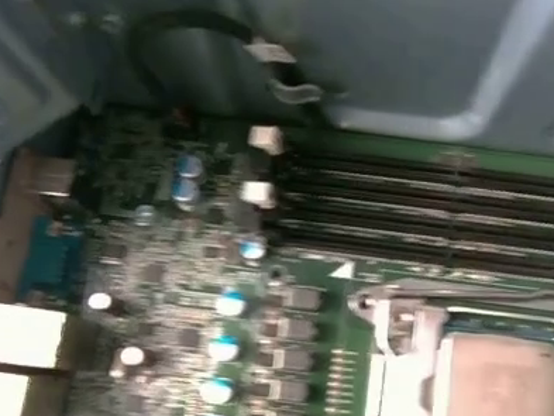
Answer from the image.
Query: how far the point at column 128, row 365 from the point at column 553, row 253
I need it in inches.
Result: 5.9
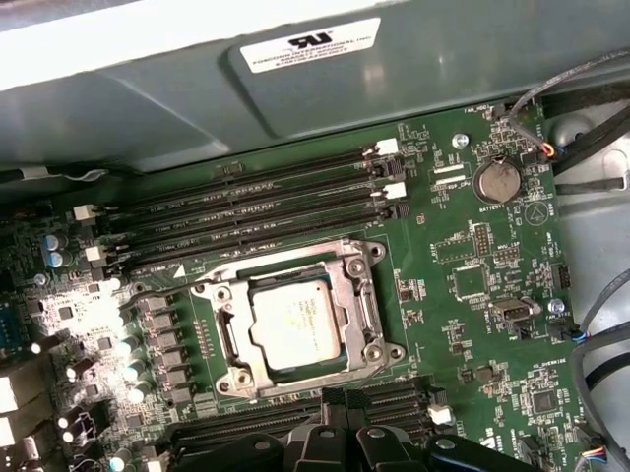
Query: how far the point at column 431, row 152 from the point at column 449, row 206
I need it in inches.
Result: 1.1
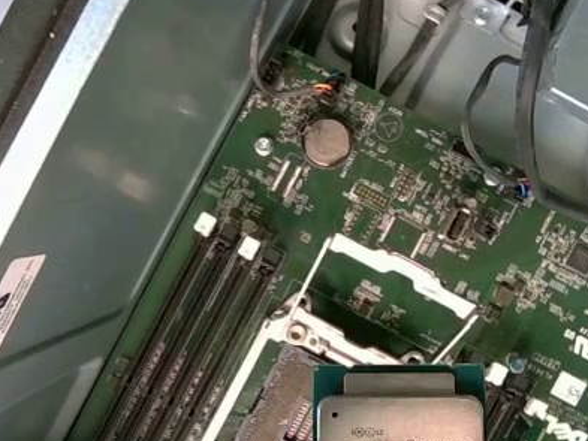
Query: how far the point at column 481, row 404 from the point at column 286, row 353
I need it in inches.
Result: 5.0
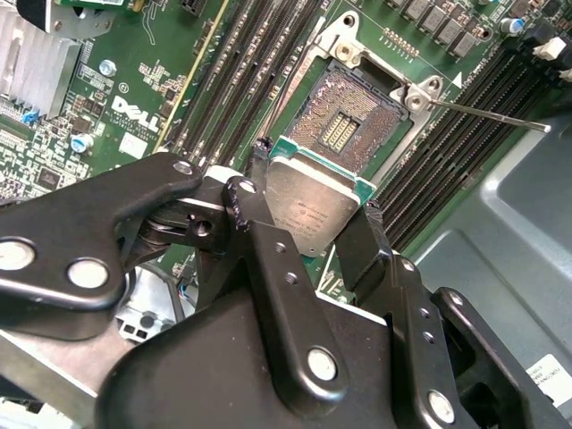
Query: how far the point at column 508, row 324 from the point at column 415, row 127
I need it in inches.
Result: 4.3
